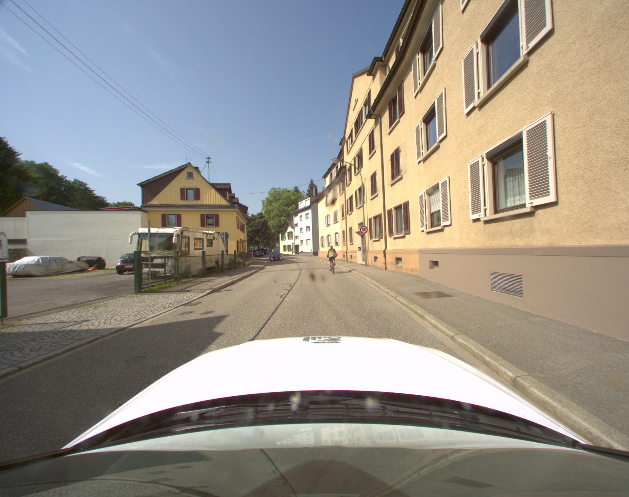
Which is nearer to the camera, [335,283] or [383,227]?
[335,283]

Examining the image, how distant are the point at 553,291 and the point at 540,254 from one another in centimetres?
65

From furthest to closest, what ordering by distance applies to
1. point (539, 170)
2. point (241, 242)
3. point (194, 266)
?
point (241, 242) > point (194, 266) > point (539, 170)

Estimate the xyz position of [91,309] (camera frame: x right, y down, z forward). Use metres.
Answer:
(-6.94, 1.87, 7.17)

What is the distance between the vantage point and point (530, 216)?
4544mm

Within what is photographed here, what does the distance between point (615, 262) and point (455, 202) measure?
14.1 feet

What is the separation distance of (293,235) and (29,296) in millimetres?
49918

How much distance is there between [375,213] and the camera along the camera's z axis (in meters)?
15.7

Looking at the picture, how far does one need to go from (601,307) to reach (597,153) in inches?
85.4

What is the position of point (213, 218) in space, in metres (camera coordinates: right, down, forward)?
(-10.82, -2.91, 24.26)

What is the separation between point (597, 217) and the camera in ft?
11.2

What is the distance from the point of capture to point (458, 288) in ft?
23.3

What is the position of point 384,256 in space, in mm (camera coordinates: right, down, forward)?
(3861, 518, 13854)

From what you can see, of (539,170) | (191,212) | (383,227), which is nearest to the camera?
(539,170)

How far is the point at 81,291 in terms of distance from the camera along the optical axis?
9.89m

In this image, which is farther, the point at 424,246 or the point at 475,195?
the point at 424,246

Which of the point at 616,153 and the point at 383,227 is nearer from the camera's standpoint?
the point at 616,153

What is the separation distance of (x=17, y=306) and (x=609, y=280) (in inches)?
553

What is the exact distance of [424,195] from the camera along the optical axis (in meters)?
9.38

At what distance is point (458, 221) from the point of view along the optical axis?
7056 mm

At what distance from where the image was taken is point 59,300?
8.11 metres

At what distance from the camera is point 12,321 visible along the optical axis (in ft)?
18.9

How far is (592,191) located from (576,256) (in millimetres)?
967
